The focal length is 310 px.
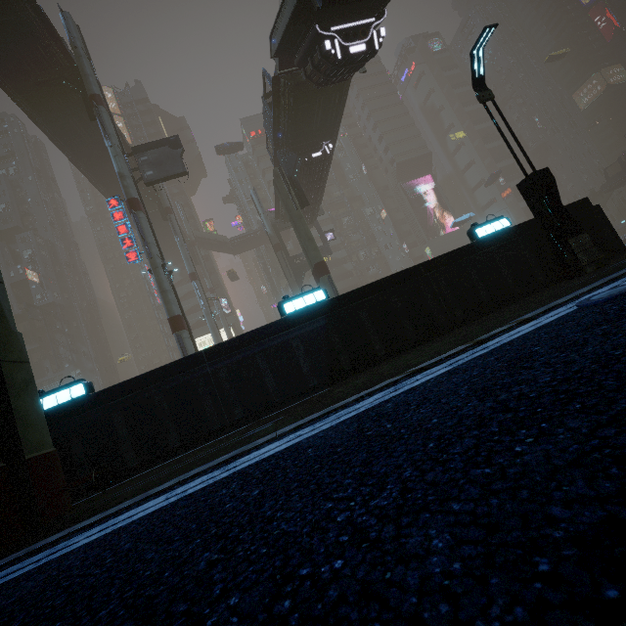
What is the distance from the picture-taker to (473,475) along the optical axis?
123cm

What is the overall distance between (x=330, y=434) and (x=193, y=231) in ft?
196

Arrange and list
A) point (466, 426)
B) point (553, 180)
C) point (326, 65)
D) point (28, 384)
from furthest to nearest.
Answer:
point (326, 65)
point (553, 180)
point (28, 384)
point (466, 426)

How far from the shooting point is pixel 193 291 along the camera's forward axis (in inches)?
2436

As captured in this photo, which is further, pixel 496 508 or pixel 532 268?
pixel 532 268

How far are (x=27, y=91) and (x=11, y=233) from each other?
52689 millimetres

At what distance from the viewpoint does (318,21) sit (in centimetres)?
1484

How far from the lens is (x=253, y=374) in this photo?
23.8 feet

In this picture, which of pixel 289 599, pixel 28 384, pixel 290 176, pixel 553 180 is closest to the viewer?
pixel 289 599

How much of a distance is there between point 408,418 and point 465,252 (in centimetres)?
764

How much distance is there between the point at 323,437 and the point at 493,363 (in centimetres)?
172

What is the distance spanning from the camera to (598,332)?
8.03 feet

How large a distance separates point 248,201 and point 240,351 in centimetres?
6392

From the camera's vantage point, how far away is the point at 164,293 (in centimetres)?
2059

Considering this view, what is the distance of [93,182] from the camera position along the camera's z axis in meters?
36.3

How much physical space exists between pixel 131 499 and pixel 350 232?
68.0 metres

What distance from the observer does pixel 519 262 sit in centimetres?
862

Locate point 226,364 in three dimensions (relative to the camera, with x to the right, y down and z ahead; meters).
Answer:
(-2.00, 1.19, 7.24)

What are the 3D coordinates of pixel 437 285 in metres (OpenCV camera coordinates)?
(3.27, -0.73, 8.22)

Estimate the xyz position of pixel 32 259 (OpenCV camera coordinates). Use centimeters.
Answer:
(-5201, -989, 5809)

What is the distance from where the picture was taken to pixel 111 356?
67000 mm

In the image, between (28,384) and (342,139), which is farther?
(342,139)

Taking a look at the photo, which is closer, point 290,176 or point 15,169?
point 290,176
